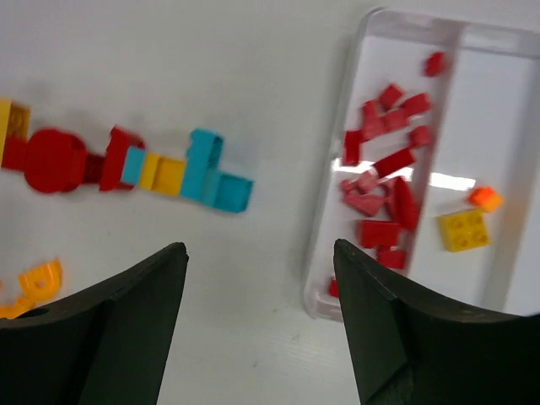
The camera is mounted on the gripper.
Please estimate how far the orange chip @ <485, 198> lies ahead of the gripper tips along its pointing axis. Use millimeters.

105 mm along the approach axis.

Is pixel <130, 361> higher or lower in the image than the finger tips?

Pixel <130, 361> is lower in the image.

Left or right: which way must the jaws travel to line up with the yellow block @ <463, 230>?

Looks like right.

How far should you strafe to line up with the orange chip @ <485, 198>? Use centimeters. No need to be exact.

I'd say 19 cm to the right.

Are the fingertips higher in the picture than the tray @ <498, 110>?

No.

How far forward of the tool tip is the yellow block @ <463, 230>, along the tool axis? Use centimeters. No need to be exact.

I'd say 8 cm.

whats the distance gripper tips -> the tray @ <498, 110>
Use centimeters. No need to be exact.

That's about 28 cm.

